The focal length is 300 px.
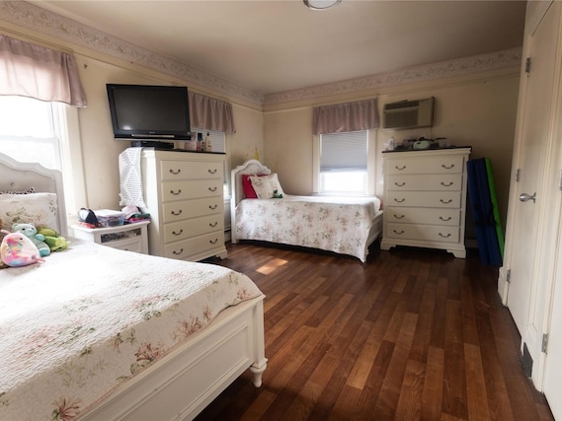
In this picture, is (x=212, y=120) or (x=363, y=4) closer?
(x=363, y=4)

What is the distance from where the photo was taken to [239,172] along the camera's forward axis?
4.03m

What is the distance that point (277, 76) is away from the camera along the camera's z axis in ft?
13.2

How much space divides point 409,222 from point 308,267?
1406mm

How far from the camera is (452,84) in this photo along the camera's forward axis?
144 inches

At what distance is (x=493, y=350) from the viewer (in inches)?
66.4

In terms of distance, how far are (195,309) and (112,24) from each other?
2722mm

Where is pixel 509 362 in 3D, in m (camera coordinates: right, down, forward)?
(1.21, 0.81, 1.59)

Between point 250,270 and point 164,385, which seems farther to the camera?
point 250,270

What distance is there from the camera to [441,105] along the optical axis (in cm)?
375

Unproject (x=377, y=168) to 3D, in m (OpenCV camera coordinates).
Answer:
(1.35, -0.59, 4.18)

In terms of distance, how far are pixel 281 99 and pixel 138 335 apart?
4.45 meters

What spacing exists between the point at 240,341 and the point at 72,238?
4.92 feet

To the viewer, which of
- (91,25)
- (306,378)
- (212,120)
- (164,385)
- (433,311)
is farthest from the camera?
(212,120)

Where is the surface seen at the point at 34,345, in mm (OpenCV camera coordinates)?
(-649, 356, 777)

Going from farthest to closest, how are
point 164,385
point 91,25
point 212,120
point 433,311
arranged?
point 212,120, point 91,25, point 433,311, point 164,385

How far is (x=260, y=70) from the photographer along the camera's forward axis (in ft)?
12.4

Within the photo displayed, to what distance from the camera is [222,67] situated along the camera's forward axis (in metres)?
3.65

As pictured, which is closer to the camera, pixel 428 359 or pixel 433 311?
pixel 428 359

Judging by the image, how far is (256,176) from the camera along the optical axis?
410 centimetres

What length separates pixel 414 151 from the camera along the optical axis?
346 cm

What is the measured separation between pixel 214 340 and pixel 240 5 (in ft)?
7.87

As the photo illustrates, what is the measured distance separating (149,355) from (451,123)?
4.08 m
